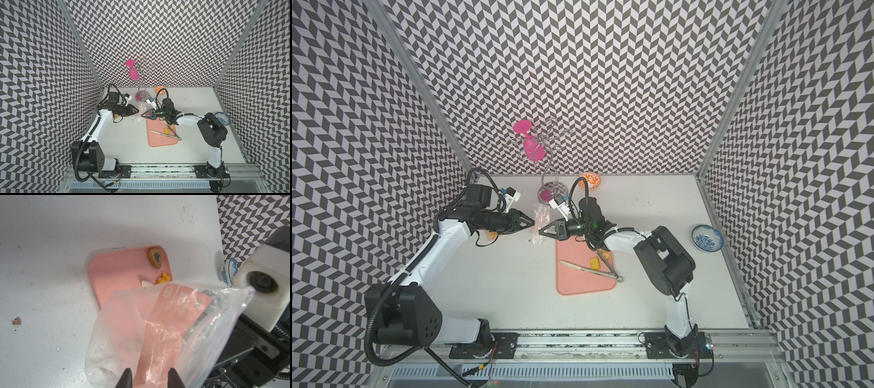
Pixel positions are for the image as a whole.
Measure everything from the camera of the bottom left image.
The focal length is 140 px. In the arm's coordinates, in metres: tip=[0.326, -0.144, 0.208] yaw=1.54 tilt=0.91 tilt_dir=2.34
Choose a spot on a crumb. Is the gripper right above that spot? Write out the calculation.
Crumb: at (16, 321)
Where the gripper would land: (66, 335)
Error right in the picture ≈ -0.066 m
Error up in the picture ≈ 0.025 m
Picture right, in the arm's axes = (cos(yaw), sin(yaw)) = (cos(1.54), sin(1.54)) = (0.031, 1.000)
Picture up, in the arm's axes = (-sin(yaw), cos(yaw)) = (-1.000, 0.031)
Move = error right × picture right + error up × picture up = -0.066 × (0.031, 1.000) + 0.025 × (-1.000, 0.031) = (-0.027, -0.065) m
New position = tip + move = (0.326, -0.144) + (-0.027, -0.065) = (0.299, -0.209) m
Distance to move = √((-0.027)² + (-0.065)²) = 0.070 m
Lined up (within 0.02 m)? 0.070 ≥ 0.02, so no
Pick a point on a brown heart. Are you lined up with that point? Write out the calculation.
Brown heart: at (155, 259)
Where the gripper would land: (66, 335)
Error right in the picture ≈ 0.203 m
Error up in the picture ≈ 0.165 m
Picture right, in the arm's axes = (cos(yaw), sin(yaw)) = (cos(1.54), sin(1.54)) = (0.031, 1.000)
Picture up, in the arm's axes = (-sin(yaw), cos(yaw)) = (-1.000, 0.031)
Move = error right × picture right + error up × picture up = 0.203 × (0.031, 1.000) + 0.165 × (-1.000, 0.031) = (-0.159, 0.208) m
New position = tip + move = (0.326, -0.144) + (-0.159, 0.208) = (0.167, 0.064) m
Distance to move = √((-0.159)² + 0.208²) = 0.262 m
Lined up (within 0.02 m)? 0.262 ≥ 0.02, so no
